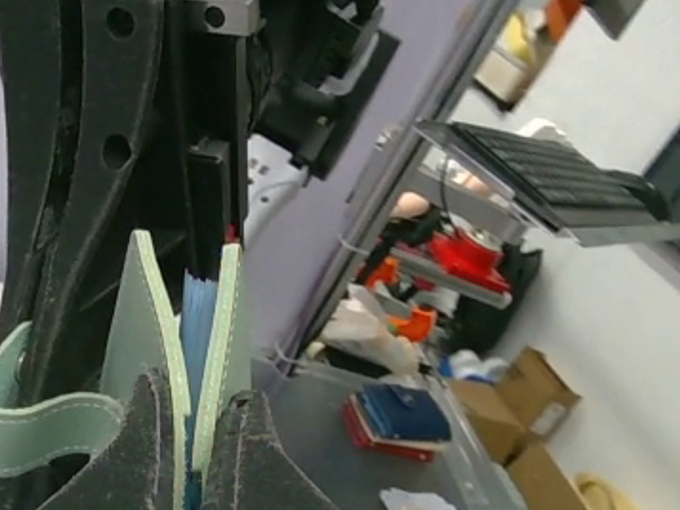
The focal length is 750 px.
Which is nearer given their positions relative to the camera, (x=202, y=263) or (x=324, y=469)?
(x=202, y=263)

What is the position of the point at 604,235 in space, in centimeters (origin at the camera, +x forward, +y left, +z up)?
(71.7, -24.0, 1.7)

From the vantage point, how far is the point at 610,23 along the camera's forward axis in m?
0.76

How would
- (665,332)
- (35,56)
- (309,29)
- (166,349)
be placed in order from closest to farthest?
(166,349) → (35,56) → (309,29) → (665,332)

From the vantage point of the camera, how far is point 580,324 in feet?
9.61

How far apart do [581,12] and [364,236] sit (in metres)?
3.12

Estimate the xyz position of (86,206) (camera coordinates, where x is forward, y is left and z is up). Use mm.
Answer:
(196, 68, 13)

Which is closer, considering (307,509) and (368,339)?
(307,509)

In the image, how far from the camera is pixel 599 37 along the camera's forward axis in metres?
3.38

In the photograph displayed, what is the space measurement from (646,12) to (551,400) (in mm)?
1590

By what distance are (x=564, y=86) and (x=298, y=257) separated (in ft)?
9.36

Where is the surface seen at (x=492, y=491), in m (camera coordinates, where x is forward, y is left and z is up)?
(0.925, -0.186, -0.293)

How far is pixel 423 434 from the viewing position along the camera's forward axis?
2.875 feet

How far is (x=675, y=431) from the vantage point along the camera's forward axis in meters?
2.45

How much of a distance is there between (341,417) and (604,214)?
1.221ft

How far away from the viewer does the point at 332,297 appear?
0.91 m

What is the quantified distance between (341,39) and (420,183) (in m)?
0.55

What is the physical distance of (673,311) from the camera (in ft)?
8.56

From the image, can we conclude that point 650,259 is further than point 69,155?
Yes

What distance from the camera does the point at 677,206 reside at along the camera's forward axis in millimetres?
2699

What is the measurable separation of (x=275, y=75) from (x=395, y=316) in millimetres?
889

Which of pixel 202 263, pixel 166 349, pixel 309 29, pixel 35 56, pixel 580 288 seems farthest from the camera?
pixel 580 288

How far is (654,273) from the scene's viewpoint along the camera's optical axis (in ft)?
8.94
